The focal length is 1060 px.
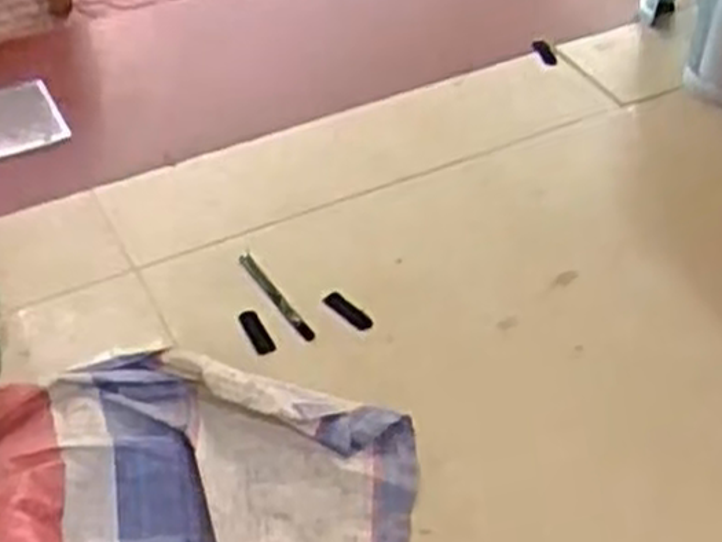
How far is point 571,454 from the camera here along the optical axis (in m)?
0.87

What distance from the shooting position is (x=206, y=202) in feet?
3.55

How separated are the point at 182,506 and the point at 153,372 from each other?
13.5 centimetres

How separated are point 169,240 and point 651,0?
0.75m

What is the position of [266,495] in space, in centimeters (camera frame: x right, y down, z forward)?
(-7.2, 17.2, 82.2)

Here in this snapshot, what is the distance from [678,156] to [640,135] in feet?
0.18

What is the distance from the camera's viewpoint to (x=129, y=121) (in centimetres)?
131.3

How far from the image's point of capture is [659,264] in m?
1.06

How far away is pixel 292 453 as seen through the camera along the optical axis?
858mm

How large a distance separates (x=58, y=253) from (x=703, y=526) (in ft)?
2.06

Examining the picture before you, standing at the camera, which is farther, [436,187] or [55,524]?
[436,187]

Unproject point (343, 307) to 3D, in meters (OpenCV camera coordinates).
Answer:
(-0.016, 0.034, 0.984)

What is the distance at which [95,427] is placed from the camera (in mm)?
848

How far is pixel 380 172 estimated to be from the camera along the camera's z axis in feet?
3.65

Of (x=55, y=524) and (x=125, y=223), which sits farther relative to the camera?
(x=125, y=223)

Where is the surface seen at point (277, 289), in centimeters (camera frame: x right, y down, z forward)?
(-7.7, 1.7, 98.5)

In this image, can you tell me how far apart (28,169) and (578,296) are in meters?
0.59

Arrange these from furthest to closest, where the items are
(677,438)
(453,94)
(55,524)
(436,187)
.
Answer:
(453,94), (436,187), (677,438), (55,524)

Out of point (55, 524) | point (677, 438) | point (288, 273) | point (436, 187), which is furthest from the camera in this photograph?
point (436, 187)

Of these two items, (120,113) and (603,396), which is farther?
(120,113)

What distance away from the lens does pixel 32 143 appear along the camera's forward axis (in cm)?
113.1

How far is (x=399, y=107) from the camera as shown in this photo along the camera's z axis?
1175 millimetres

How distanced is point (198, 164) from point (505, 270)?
34.2 cm
